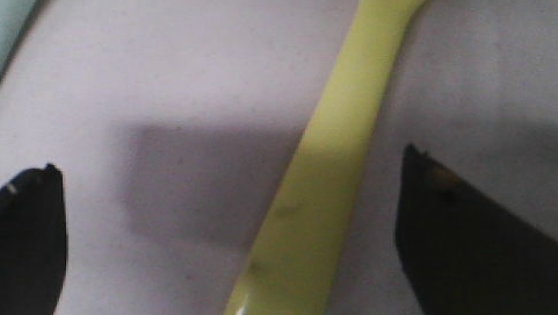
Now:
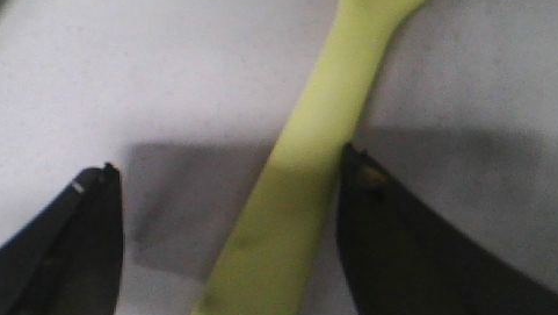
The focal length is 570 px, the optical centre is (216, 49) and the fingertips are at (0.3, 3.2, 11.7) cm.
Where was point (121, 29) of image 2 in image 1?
[160, 13]
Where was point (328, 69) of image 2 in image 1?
[352, 52]
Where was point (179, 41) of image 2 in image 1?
[212, 24]
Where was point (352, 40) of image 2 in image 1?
[372, 25]
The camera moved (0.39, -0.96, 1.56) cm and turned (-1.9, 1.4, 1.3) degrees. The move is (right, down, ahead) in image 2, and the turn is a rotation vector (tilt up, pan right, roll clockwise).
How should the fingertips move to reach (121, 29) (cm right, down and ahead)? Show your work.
In image 1: (160, 13)
Lens distortion: small
Corrected for the turn = (160, 13) rotated by (1.9, -1.4, -1.3) degrees = (145, -5)
Shift in y = -5 - 29 = -34 px
Pixels from centre = -5 - 49 = -54 px
Depth = (focal length · move down - pixels from centre · move ahead) / shift = (570 · (-0.96) - (-54) · 1.56) / (-34) = (-547.2 - (-84.24)) / (-34) = -462.96 / (-34) = 13.6 cm
Right of the camera = (x - centre x) · depth / focal length = (121 - 216) · 13.6 / 570 = -2.3 cm
Down from the camera = (y - centre y) · depth / focal length = (29 - 49) · 13.6 / 570 = -0.5 cm
Offset = (right, down, depth) - fingertips = (-2.3, -0.5, 13.6) - (0.3, 3.2, 11.7) = (-2.6, -3.7, 1.9) cm
Between the fingers? no
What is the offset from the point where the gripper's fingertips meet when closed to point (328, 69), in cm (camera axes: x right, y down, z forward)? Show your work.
In image 1: (352, 52)
Lens distortion: small
Corrected for the turn = (352, 52) rotated by (1.9, -1.4, -1.3) degrees = (337, 30)
Shift in y = 30 - 69 = -39 px
Pixels from centre = 30 - 49 = -19 px
Depth = (focal length · move down - pixels from centre · move ahead) / shift = (570 · (-0.96) - (-19) · 1.56) / (-39) = (-547.2 - (-29.64)) / (-39) = -517.56 / (-39) = 13.3 cm
Right of the camera = (x - centre x) · depth / focal length = (328 - 216) · 13.3 / 570 = 2.6 cm
Down from the camera = (y - centre y) · depth / focal length = (69 - 49) · 13.3 / 570 = 0.5 cm
Offset = (right, down, depth) - fingertips = (2.6, 0.5, 13.3) - (0.3, 3.2, 11.7) = (2.3, -2.7, 1.6) cm
Between the fingers? no
